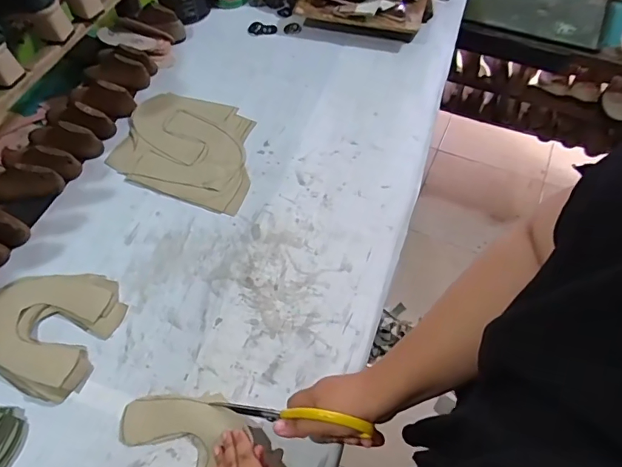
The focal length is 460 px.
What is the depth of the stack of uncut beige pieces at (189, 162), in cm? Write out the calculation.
Endpoints: (113, 150), (246, 195)
True span ≈ 24.9 cm
Span in pixels = sqrt((246 - 113)^2 + (195 - 150)^2) = 140 px
Distance from the camera = focal length * true span / span in pixels = 460 * 24.9 / 140 = 81.8 cm
